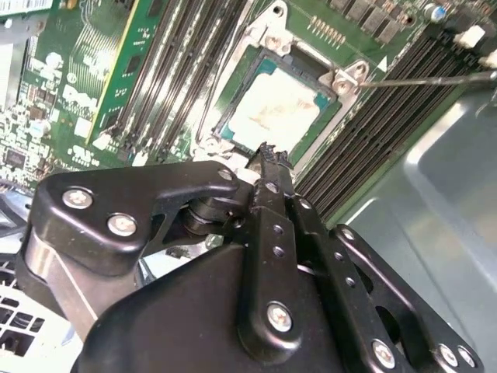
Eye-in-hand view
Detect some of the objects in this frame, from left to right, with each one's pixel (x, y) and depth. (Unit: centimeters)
green motherboard: [105, 83], 17.5 cm
black memory slot: [172, 49], 16.4 cm
black memory slot: [201, 33], 16.0 cm
black memory slot: [215, 50], 16.5 cm
black memory slot: [380, 129], 19.4 cm

